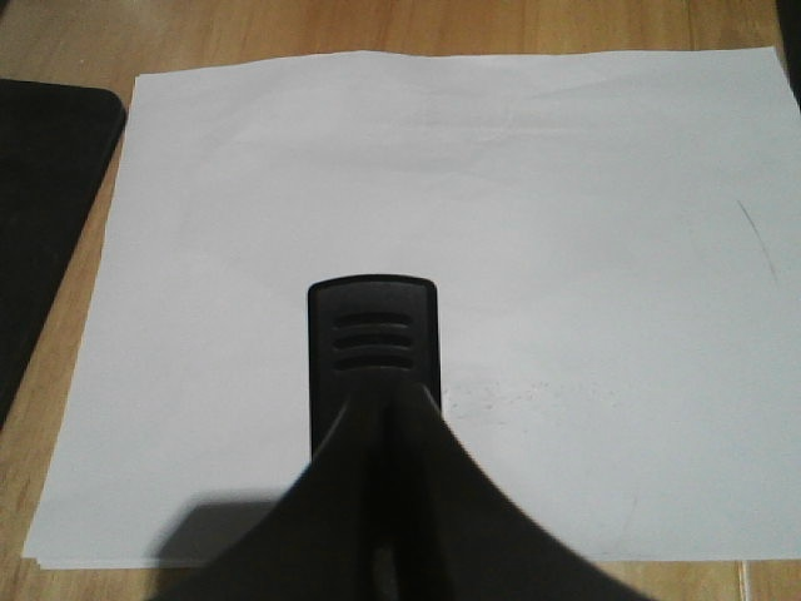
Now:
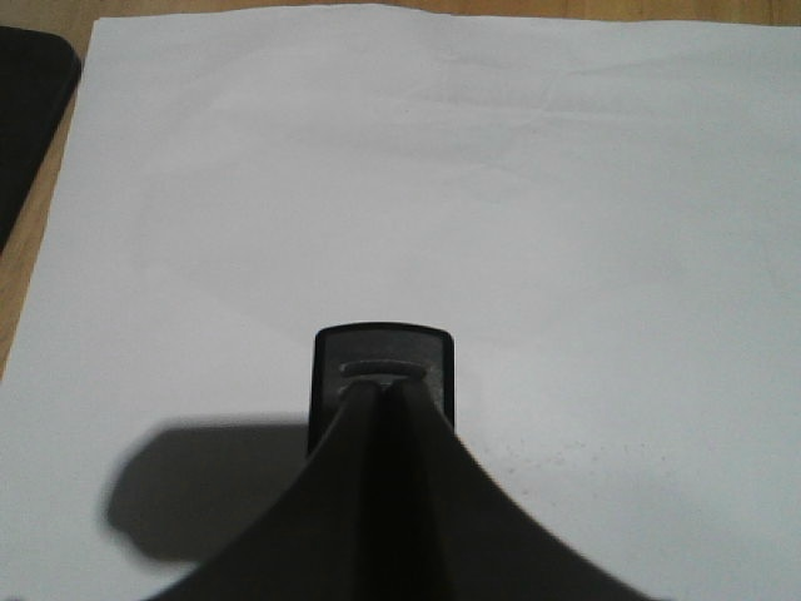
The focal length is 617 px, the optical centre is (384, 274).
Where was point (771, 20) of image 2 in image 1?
[692, 46]
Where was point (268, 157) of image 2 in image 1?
[282, 176]
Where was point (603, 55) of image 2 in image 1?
[553, 82]
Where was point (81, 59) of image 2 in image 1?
[127, 107]
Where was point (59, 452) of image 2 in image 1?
[121, 417]
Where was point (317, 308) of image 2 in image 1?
hidden
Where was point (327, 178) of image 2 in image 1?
[331, 190]
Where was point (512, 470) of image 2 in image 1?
[491, 412]
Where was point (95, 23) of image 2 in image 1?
[136, 78]
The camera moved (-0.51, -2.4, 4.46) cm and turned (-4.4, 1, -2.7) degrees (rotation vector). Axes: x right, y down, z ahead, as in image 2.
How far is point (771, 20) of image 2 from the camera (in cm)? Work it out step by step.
In image 1: (692, 46)
Lens distortion: small
Corrected for the turn = (692, 46) rotated by (4.4, -1, 2.7) degrees = (700, 8)
Disparity in x = 700 − 771 = -71 px
Pixels from centre = 700 − 384 = 316 px
Depth = (focal length × move right − pixels from centre × move ahead) ÷ disparity = (617 × (-0.51) − 316 × 4.46) ÷ (-71) = (-314.67 − 1409.36) ÷ (-71) = -1724.03 ÷ (-71) = 24.3 cm
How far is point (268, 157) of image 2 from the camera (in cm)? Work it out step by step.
In image 1: (282, 176)
Lens distortion: small
Corrected for the turn = (282, 176) rotated by (4.4, -1, 2.7) degrees = (275, 121)
Disparity in y = 121 − 157 = -36 px
Pixels from centre = 121 − 274 = -153 px
Depth = (focal length × move down − pixels from centre × move ahead) ÷ disparity = (617 × (-2.4) − (-153) × 4.46) ÷ (-36) = (-1480.8 − (-682.38)) ÷ (-36) = -798.42 ÷ (-36) = 22.2 cm
